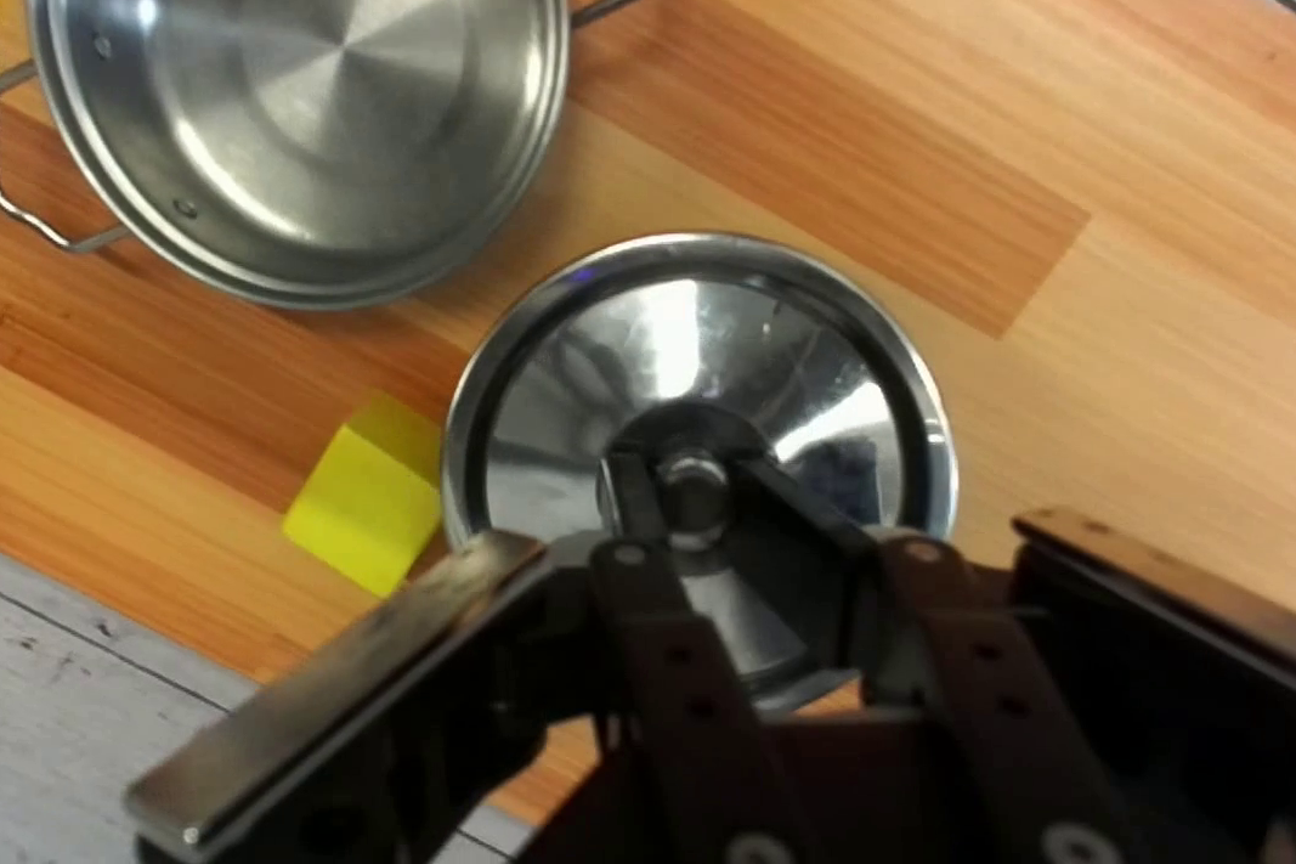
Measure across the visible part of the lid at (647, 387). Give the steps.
Real span: about 9.0 cm
Edges: (458, 390), (931, 383)
Span in the image = sqrt((931 - 458)^2 + (390 - 383)^2) = 473 px
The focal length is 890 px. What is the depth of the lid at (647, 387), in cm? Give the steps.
Depth = focal length * real span / span in the image = 890 * 9.0 / 473 = 16.9 cm
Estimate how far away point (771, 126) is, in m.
0.190
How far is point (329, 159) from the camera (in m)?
0.198
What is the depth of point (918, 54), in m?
0.183
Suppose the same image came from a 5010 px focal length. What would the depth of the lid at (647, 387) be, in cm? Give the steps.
Depth = focal length * real span / span in the image = 5010 * 9.0 / 473 = 95.3 cm
